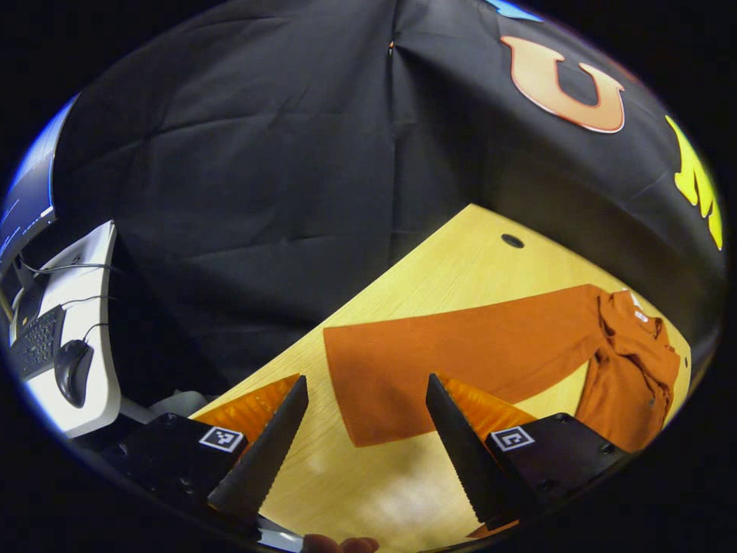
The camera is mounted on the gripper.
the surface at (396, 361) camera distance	21 centimeters.
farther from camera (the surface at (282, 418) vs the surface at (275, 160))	The surface at (275, 160).
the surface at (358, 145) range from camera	48 centimeters.
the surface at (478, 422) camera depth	8 centimeters.
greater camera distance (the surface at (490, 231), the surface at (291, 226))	The surface at (291, 226).
